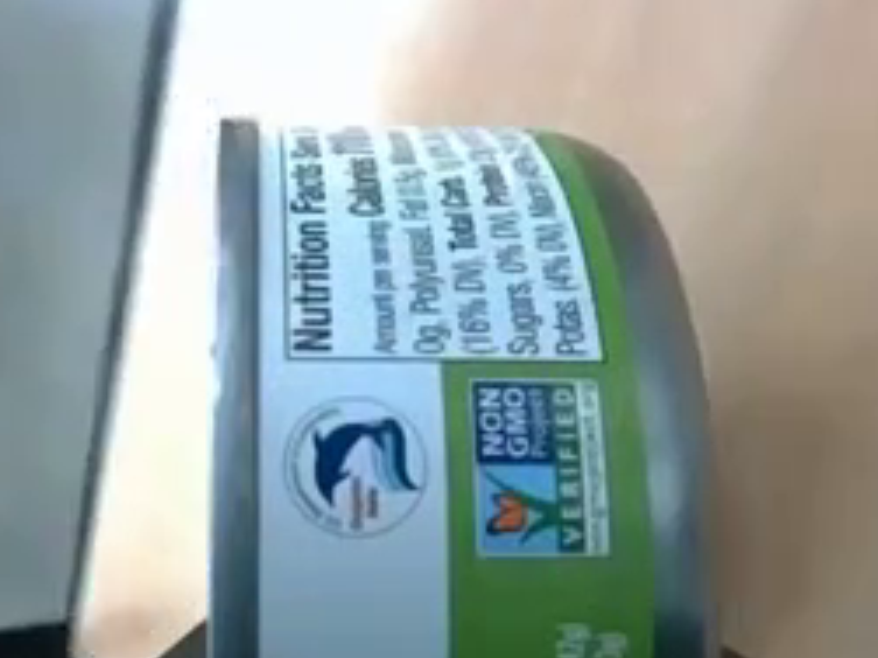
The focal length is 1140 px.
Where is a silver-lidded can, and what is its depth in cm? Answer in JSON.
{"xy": [463, 600], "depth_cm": 7.4}
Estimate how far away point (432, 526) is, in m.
0.075
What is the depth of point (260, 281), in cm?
8.0
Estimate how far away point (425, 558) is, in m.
0.075
